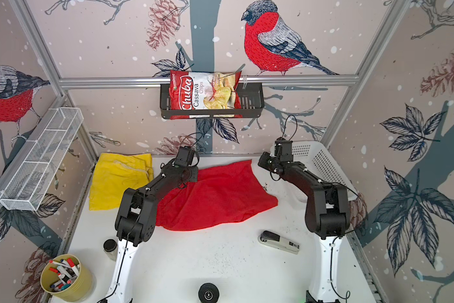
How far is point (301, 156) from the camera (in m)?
1.199
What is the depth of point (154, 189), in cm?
66.6
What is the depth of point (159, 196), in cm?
68.4
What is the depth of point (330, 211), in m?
0.626
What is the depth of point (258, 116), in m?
0.943
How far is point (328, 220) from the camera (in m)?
0.613
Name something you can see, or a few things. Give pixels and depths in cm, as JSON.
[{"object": "red chips bag", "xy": [188, 90], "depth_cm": 90.3}]
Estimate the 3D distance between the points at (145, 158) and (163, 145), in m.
0.121
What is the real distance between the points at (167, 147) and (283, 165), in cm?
64.2
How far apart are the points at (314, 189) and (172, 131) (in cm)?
76.0
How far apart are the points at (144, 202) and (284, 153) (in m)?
0.556
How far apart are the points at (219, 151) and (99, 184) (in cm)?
62.8
